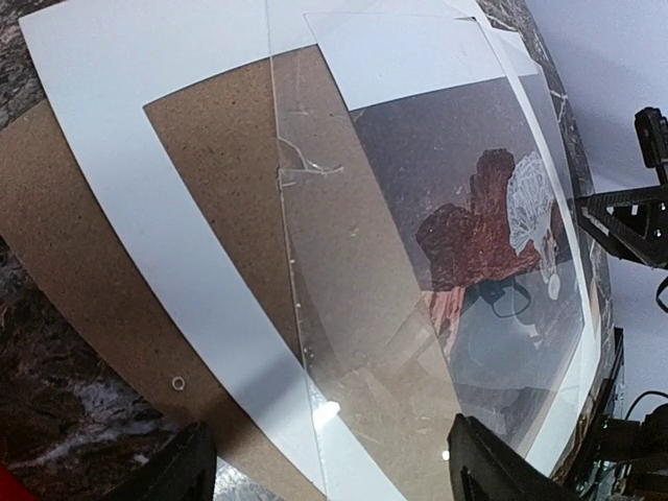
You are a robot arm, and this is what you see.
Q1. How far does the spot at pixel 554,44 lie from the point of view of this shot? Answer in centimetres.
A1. Relative to the camera, the spot at pixel 554,44 sits at a depth of 39.5 cm.

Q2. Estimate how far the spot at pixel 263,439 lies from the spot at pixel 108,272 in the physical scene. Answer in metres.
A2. As the crow flies, the spot at pixel 108,272 to the spot at pixel 263,439 is 0.076 m.

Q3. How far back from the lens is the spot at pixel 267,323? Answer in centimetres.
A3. Relative to the camera, the spot at pixel 267,323 sits at a depth of 11.5 cm.

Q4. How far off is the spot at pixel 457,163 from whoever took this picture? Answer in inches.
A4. Looking through the camera, the spot at pixel 457,163 is about 7.2 in away.

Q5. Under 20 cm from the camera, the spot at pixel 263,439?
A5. Yes.

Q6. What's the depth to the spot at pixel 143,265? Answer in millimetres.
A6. The distance between the lens and the spot at pixel 143,265 is 95 mm.

